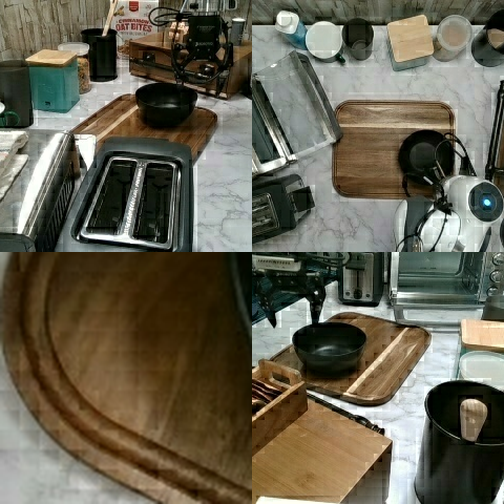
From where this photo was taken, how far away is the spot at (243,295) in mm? Around 178mm.
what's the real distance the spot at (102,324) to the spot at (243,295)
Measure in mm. approx 73mm
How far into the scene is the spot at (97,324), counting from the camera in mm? Around 243mm.
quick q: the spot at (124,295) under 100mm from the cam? No.
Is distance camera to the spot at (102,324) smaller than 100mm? No.
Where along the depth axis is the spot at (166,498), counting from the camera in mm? Depth: 237mm.
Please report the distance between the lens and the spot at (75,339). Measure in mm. The depth is 242mm.
